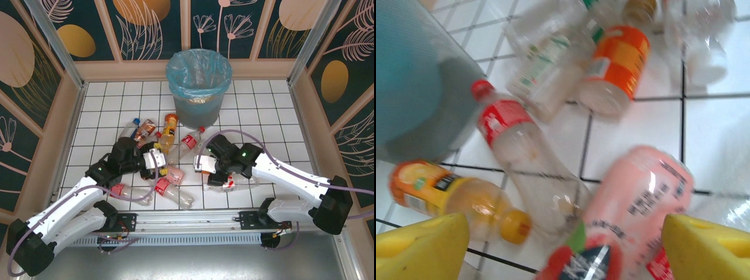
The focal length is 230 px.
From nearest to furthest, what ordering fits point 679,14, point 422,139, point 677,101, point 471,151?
point 677,101, point 679,14, point 422,139, point 471,151

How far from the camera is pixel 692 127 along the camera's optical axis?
22.9cm

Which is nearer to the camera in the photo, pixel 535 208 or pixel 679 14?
pixel 535 208

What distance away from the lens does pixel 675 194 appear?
0.161 metres

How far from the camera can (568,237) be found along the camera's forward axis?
18.1cm

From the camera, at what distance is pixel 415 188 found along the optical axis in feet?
0.871

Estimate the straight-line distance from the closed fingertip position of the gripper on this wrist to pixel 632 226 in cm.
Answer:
8.7

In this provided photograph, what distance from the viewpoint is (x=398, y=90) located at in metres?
0.242

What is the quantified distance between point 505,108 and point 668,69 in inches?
7.57

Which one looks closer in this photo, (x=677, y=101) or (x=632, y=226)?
(x=632, y=226)

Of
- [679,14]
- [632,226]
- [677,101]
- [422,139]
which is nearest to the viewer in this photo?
[632,226]

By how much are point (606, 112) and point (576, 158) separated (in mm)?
62

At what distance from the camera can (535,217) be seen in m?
0.229

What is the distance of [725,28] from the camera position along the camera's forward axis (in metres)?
0.255

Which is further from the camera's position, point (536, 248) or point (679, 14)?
point (679, 14)

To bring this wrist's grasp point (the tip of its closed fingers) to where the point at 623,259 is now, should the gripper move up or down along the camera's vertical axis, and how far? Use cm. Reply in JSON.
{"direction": "down", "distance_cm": 4.8}

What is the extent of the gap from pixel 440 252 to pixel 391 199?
1.230 feet

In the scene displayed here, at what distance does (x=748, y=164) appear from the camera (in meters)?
0.198

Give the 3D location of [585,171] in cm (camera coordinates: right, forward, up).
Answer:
(2.6, 25.5, -3.4)

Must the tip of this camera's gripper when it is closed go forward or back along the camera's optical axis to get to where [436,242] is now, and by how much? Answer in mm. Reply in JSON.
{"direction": "back", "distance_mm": 21}

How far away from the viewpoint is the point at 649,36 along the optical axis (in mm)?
294

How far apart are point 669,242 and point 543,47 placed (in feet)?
0.822

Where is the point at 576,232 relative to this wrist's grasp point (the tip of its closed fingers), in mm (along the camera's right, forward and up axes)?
(10, 81, -36)

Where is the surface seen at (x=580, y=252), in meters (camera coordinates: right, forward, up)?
(0.013, 0.162, -0.079)

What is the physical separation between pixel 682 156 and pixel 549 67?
17.0cm

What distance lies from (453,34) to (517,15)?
0.169 meters

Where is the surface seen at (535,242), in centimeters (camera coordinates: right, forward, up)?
(-2.8, 24.4, -10.8)
